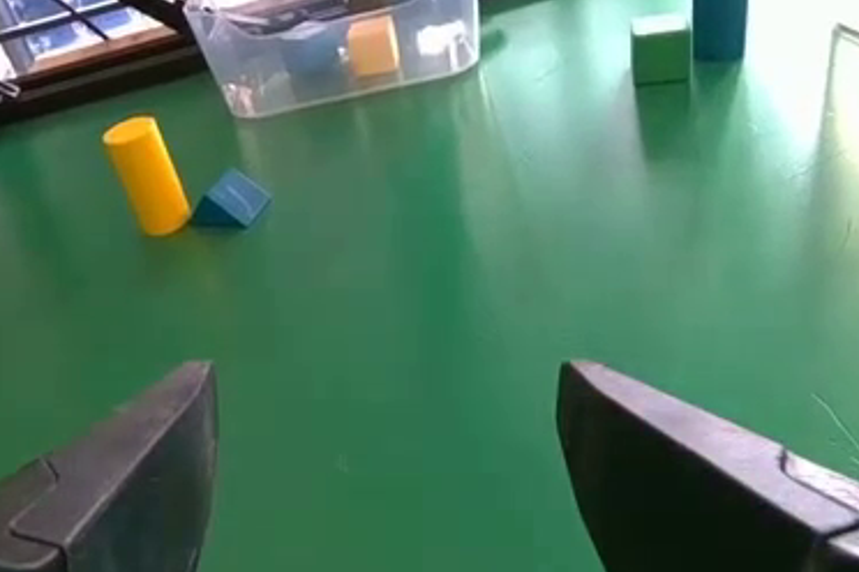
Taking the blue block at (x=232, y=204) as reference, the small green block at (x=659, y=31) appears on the right side in the photo.
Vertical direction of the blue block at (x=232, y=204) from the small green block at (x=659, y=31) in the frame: down
